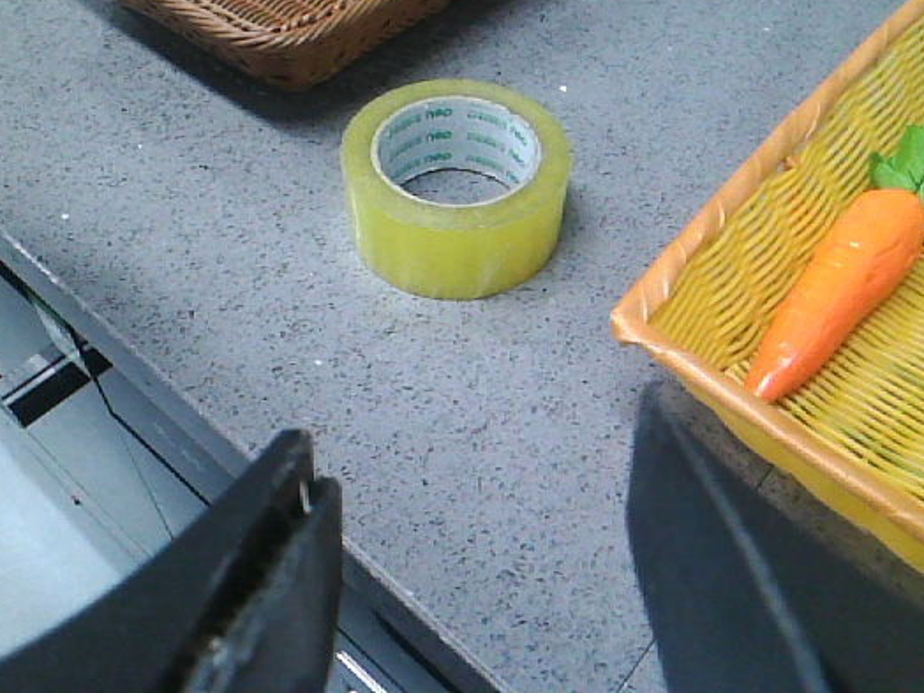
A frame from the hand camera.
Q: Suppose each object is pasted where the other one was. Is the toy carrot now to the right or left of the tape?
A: left
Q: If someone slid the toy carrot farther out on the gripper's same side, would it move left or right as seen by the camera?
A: right
